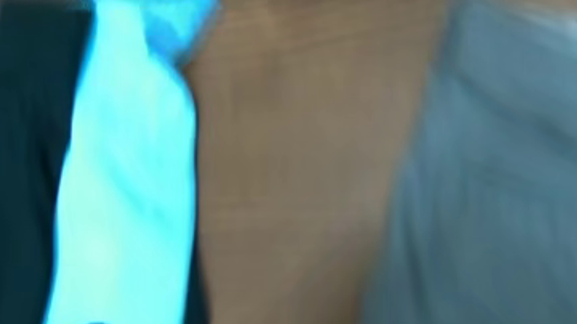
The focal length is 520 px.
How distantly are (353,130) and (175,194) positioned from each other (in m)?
0.12

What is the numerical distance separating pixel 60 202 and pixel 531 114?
29.9 centimetres

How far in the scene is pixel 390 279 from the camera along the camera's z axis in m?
0.30

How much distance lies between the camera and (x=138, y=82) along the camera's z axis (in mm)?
355

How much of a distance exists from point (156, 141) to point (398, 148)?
0.15m

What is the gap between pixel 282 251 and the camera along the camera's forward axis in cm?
32.8

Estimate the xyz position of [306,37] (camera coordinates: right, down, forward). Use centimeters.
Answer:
(1.4, -8.4, 35.8)

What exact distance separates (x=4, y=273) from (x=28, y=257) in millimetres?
22

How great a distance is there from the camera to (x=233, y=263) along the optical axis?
0.34 meters

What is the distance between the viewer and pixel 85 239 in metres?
0.35

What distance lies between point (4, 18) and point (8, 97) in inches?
2.33

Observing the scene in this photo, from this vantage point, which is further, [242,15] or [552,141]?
[242,15]

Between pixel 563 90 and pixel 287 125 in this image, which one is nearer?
pixel 563 90

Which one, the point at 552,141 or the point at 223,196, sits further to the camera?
the point at 223,196

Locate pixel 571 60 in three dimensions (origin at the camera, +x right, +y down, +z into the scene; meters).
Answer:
(0.168, -0.061, 0.287)

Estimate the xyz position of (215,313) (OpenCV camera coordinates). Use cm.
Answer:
(-4.4, 9.5, 33.5)

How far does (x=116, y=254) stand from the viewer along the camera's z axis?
339 millimetres

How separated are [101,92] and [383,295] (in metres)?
0.22

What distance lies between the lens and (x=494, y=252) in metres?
0.28

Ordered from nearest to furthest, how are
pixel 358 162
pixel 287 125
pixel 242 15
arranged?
pixel 358 162, pixel 287 125, pixel 242 15

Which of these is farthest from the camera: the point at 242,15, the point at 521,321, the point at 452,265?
the point at 242,15

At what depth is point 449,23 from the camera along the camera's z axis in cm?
32.1

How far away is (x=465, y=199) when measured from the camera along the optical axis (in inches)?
11.52
